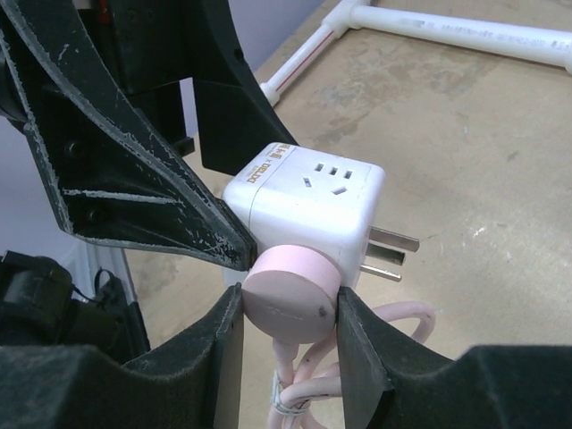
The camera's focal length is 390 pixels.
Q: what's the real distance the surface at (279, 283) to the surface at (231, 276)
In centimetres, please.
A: 3.6 centimetres.
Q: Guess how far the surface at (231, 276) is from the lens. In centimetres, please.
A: 16.0 centimetres.
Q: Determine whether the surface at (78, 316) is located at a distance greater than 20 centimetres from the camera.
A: Yes.
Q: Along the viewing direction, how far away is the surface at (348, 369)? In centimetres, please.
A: 10.7 centimetres.
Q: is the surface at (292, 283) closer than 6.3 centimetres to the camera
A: No.
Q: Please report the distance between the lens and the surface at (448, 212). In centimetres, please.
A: 30.5 centimetres.
